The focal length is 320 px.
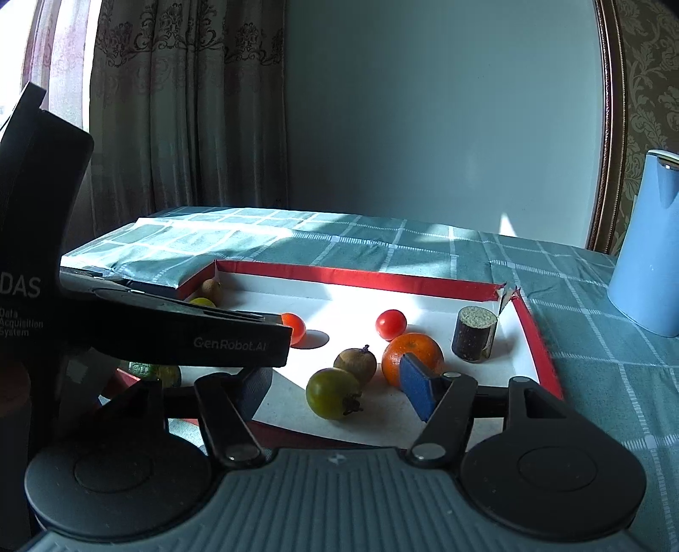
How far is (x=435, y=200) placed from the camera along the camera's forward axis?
104.3 cm

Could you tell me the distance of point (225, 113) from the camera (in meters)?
1.04

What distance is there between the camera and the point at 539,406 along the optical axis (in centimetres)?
7.1

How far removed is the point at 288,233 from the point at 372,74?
2.812ft

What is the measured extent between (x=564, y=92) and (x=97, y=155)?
140.3 centimetres

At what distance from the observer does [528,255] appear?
45.5 cm

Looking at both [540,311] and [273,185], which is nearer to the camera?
[540,311]

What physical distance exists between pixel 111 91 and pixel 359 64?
2.888 feet

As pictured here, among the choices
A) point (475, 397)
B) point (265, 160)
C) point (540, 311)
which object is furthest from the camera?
point (265, 160)

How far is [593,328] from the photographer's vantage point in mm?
269

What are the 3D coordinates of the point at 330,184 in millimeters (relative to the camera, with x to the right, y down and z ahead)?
(-25, -403, 1249)

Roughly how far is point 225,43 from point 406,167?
2.831 ft

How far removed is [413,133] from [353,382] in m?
1.02

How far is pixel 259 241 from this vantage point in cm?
48.9

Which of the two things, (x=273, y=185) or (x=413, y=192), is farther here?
(x=273, y=185)

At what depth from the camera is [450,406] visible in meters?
0.07

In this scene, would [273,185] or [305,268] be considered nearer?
[305,268]

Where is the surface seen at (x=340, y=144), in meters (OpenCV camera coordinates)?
(0.014, -0.544, 1.157)

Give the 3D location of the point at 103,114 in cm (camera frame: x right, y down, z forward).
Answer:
(-69.7, -50.4, 65.4)

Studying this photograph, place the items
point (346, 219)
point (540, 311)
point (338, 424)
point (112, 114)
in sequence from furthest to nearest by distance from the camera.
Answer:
point (112, 114) > point (346, 219) > point (540, 311) > point (338, 424)

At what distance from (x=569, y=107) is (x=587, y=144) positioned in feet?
0.41

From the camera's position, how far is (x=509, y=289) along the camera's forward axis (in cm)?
28.1

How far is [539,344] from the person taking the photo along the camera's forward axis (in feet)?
0.68
